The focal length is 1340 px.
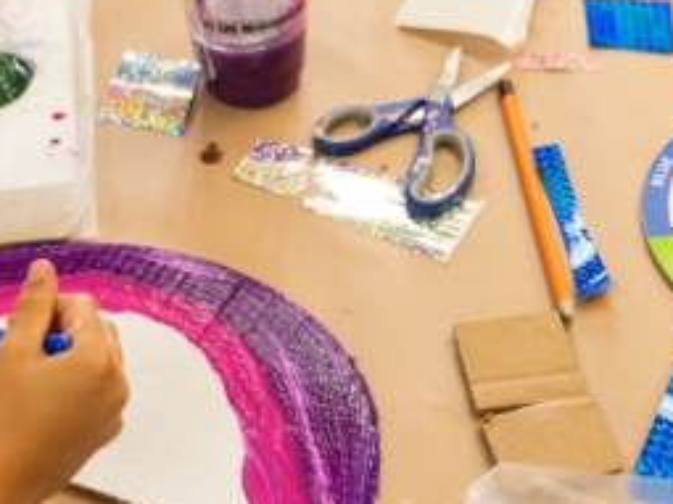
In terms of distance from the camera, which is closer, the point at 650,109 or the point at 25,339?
the point at 25,339

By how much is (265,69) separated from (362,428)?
29 centimetres

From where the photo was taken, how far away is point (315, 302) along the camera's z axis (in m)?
0.77

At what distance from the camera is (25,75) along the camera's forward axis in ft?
3.02

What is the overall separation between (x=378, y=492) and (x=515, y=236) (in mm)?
204

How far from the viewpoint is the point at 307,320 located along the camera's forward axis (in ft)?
2.50

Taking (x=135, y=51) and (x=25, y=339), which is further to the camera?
(x=135, y=51)

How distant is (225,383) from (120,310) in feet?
0.28

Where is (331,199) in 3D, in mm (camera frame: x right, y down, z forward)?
(-3, -33, 839)

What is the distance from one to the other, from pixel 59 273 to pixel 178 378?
0.37 ft

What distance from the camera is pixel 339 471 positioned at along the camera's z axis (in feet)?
2.25

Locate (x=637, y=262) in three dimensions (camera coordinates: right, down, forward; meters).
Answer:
(0.18, 0.01, 0.79)

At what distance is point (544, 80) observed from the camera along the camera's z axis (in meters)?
0.91

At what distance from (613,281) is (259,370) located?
213 mm

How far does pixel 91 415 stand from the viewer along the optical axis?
65 centimetres

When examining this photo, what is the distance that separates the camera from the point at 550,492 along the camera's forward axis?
2.20ft

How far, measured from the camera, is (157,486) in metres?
0.69

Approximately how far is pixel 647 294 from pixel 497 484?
164mm

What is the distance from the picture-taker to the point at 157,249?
807mm

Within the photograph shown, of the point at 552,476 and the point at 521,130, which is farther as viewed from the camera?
the point at 521,130

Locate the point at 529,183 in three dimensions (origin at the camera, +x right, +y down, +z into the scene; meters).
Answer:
(0.12, -0.04, 0.83)
